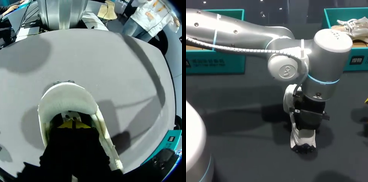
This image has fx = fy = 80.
### what is distance of the spot at 81,27 to the camera
A rough figure will do.
~21 inches

### what is distance of the spot at 60,39 to the camera
A rough figure will do.
~7 inches

### what is distance of the spot at 138,59 to the camera
A rough figure will do.
~10 inches

### what is distance of the spot at 111,110 to the camera
A rough figure will do.
~7 inches

